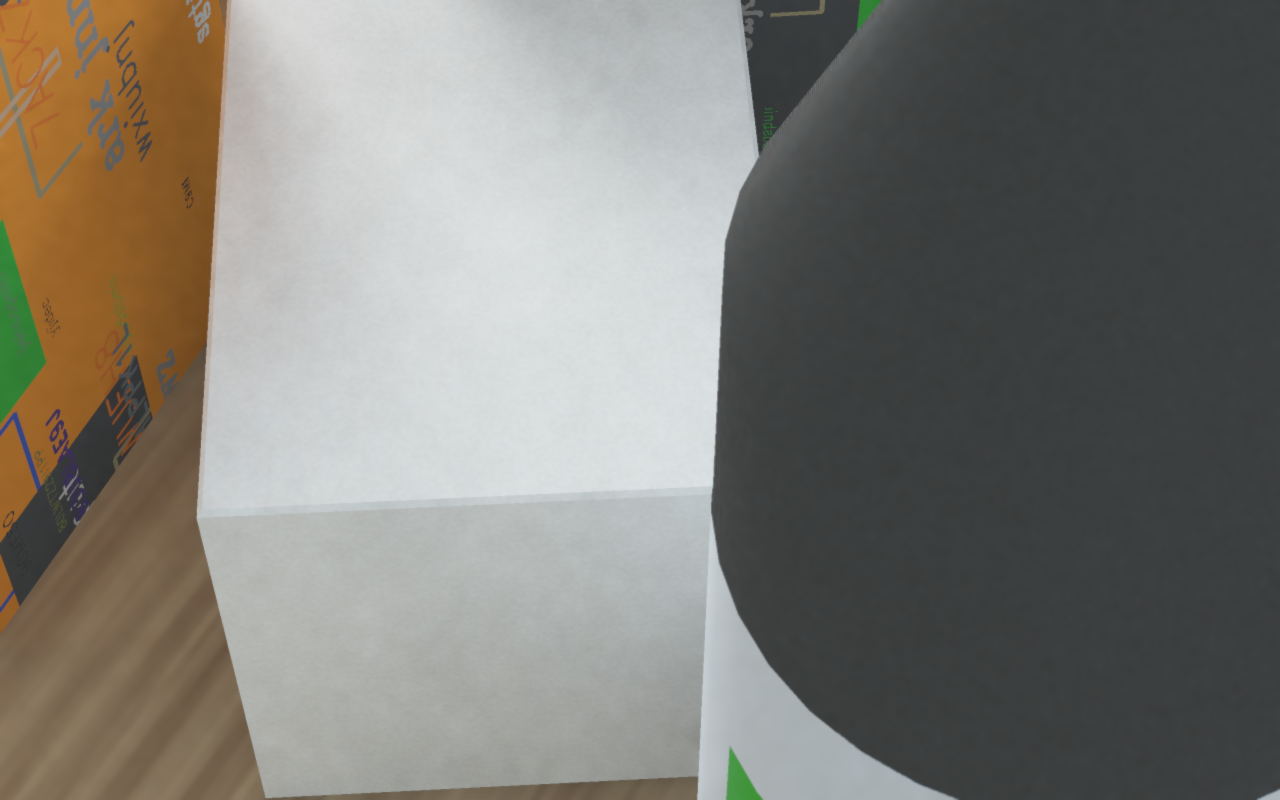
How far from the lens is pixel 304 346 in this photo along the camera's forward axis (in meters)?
0.361

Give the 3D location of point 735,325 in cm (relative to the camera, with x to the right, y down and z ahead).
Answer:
(0.9, -0.7, 23.0)

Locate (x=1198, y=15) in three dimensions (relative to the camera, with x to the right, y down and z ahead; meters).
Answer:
(0.042, -0.029, 0.185)

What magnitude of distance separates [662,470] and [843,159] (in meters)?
0.137

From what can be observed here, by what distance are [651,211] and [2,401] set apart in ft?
0.365

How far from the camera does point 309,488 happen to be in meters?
0.346

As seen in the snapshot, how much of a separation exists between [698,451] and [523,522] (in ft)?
0.087

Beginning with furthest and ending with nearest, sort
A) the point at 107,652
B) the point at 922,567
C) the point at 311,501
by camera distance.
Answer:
the point at 107,652 > the point at 311,501 > the point at 922,567

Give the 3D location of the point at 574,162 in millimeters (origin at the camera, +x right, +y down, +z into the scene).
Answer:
(-10, -37, 383)

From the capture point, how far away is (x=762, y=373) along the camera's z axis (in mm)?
225

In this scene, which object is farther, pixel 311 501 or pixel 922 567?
pixel 311 501

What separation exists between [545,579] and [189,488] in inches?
4.32

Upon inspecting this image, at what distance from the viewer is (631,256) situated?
0.371 meters

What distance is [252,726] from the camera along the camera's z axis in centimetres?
39.0

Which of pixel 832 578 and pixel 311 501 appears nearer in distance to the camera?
pixel 832 578

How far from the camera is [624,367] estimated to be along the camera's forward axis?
35.9cm

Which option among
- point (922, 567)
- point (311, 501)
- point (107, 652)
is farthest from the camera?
point (107, 652)

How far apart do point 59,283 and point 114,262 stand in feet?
0.056

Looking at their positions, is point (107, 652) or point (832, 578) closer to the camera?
point (832, 578)

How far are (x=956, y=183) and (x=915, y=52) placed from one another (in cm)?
1.2

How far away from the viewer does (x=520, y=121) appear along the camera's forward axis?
0.388 meters

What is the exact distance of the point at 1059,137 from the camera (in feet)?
0.636

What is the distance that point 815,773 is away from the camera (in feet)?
0.841
